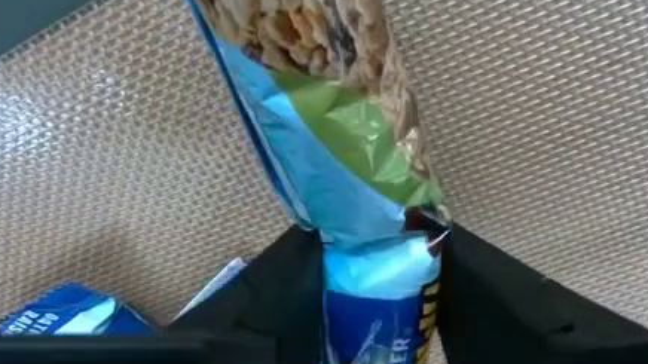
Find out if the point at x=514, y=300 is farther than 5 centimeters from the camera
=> Yes.
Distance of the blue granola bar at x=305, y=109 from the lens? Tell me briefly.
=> Depth: 7.3 centimeters.
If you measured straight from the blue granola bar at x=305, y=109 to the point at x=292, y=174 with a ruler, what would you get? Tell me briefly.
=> Around 1.2 centimeters.
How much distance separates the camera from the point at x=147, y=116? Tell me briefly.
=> It's 10.4 centimeters away.
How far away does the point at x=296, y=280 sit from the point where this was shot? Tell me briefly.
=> Estimated at 7.4 centimeters.
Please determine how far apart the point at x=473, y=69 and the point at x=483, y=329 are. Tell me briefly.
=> Close to 4.9 centimeters.
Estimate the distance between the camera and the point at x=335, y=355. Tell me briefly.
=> About 9.1 centimeters from the camera.
